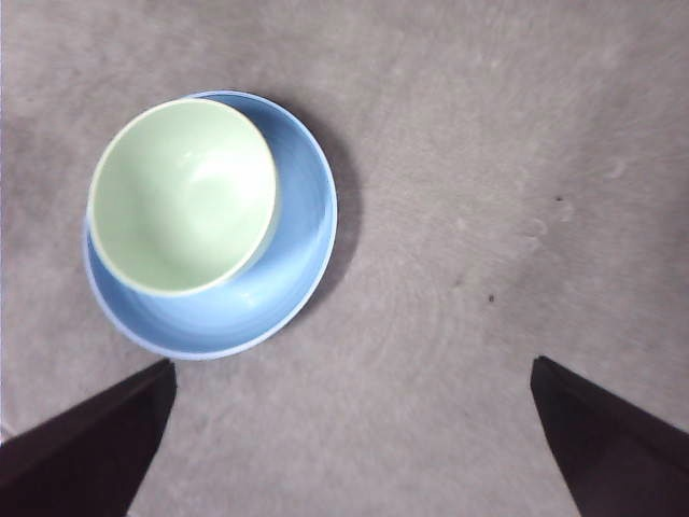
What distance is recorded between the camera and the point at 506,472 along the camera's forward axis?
30.7 cm

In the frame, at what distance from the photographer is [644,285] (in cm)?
30.8

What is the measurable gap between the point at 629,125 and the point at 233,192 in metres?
0.279

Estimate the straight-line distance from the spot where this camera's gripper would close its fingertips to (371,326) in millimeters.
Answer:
217

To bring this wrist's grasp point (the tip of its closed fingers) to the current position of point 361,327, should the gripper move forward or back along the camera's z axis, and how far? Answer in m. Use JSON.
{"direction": "forward", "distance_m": 0.217}

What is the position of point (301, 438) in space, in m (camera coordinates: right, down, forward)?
(-0.035, 0.126, 0.336)

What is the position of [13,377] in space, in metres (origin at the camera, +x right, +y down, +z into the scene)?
(-0.275, 0.098, 0.393)

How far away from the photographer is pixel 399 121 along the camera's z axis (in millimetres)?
358

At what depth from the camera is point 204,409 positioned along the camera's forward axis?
355 mm

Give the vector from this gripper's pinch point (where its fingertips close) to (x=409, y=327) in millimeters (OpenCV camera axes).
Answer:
(38, 19, 210)

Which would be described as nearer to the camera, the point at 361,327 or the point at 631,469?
the point at 631,469

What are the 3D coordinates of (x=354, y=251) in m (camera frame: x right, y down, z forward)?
(0.001, -0.004, 0.350)

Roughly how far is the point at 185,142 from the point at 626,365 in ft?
1.093

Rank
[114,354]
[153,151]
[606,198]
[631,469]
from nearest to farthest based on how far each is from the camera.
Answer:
[631,469]
[606,198]
[153,151]
[114,354]

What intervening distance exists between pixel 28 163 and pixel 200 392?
257mm

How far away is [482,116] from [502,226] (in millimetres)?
81

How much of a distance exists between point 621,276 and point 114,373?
0.369 m

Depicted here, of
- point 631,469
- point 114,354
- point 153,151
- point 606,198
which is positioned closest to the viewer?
point 631,469

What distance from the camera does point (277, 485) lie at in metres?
0.335

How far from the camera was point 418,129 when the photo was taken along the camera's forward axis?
0.354 metres

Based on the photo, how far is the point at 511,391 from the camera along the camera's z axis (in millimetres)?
314

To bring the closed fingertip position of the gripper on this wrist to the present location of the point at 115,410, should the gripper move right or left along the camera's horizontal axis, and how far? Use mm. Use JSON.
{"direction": "left", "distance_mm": 48}

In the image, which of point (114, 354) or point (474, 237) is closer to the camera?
point (474, 237)

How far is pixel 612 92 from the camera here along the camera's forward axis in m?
0.330

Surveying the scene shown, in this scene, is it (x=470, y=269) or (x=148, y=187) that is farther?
(x=148, y=187)

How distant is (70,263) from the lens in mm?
400

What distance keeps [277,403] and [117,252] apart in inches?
5.97
